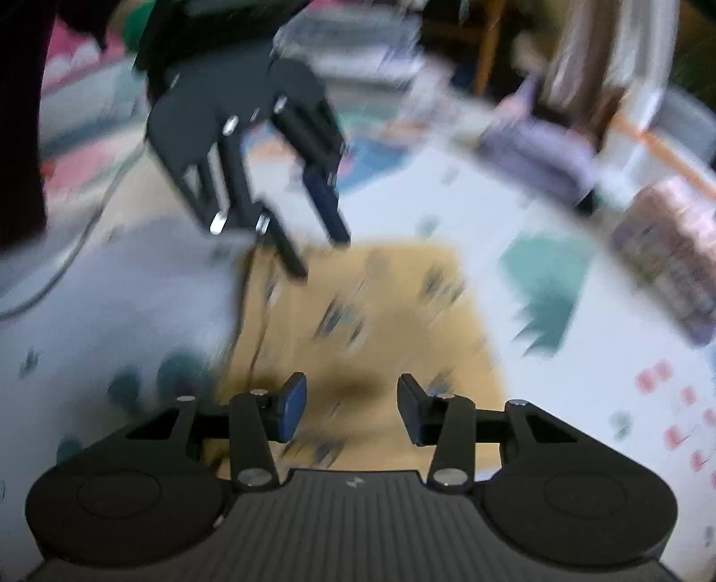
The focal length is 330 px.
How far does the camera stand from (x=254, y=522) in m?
0.041

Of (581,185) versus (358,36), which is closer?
(581,185)

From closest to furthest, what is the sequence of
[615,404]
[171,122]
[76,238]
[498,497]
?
[498,497] < [171,122] < [615,404] < [76,238]

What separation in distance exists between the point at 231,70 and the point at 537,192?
0.450 meters

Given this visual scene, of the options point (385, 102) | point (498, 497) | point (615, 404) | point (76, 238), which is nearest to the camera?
point (498, 497)

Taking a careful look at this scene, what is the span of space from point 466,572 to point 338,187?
37.0 cm

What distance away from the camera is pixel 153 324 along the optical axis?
21.1 centimetres

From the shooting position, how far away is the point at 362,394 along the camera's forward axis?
18.5 centimetres

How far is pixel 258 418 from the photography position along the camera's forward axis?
85 mm

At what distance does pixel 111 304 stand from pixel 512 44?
3.917ft

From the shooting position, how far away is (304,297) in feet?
0.771

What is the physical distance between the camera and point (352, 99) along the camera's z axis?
1.971ft

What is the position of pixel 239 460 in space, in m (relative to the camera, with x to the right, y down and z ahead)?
(-0.024, 0.034, 0.063)

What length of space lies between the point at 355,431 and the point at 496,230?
27.8 centimetres

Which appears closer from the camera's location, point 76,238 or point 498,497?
point 498,497

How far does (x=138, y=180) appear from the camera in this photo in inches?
13.76

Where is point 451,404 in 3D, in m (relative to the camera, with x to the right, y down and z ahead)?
(0.030, 0.032, 0.096)

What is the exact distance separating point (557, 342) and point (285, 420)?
9.61 inches

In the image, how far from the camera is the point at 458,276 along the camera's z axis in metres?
0.271

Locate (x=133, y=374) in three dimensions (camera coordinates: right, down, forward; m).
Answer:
(-0.144, 0.048, 0.183)

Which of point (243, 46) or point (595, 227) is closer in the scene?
point (243, 46)

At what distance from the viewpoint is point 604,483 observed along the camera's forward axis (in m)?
0.043

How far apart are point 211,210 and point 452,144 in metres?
0.489
